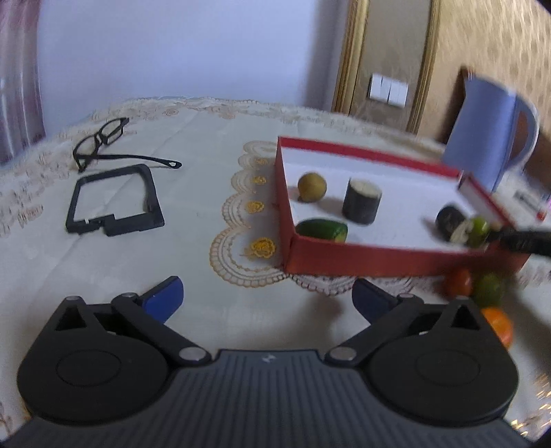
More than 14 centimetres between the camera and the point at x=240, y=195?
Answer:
Yes.
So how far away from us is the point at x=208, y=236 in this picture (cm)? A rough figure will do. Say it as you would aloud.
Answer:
Nineteen centimetres.
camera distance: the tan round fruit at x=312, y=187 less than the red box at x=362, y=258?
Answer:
No.
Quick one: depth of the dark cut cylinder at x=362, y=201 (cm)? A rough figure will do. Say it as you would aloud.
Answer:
Twenty-one centimetres.
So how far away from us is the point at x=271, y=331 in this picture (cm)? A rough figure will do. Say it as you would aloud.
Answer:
Thirteen centimetres.
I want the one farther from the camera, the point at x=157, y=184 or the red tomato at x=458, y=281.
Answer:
The point at x=157, y=184.
